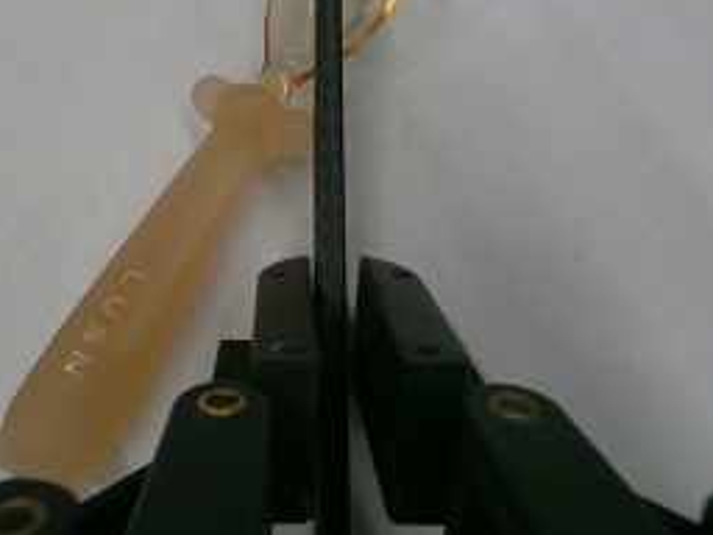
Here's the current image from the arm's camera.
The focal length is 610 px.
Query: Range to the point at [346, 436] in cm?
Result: 8.6 cm
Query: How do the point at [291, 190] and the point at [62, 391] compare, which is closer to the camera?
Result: the point at [62, 391]
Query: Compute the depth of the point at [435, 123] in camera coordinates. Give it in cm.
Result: 12.4 cm
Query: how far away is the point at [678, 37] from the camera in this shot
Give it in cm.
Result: 13.7 cm
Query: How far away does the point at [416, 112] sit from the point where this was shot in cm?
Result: 12.5 cm
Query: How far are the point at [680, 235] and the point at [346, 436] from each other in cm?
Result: 7.9 cm
